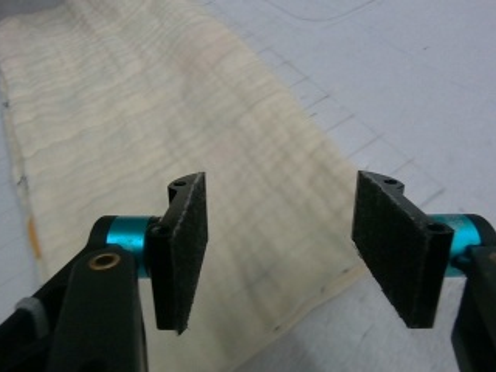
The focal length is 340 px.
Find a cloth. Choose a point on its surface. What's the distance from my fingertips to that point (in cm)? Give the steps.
Where the fingertips would meet: pixel (272, 205), depth ≈ 11.2 cm
Cloth: pixel (146, 101), depth ≈ 20.6 cm
Ahead = object depth − fingertip depth = 20.6 − 11.2 = 9.4 cm
Right of the fingertips ≈ -7.0 cm
Down from the fingertips ≈ -5.8 cm
Straight-line distance = √(ahead² + right² + down²) = √(9.4² + (-7.0)² + (-5.8)²) = 13.1 cm
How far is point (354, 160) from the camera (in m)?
0.17
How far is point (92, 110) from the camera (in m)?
0.21
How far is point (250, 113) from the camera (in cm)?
19.0
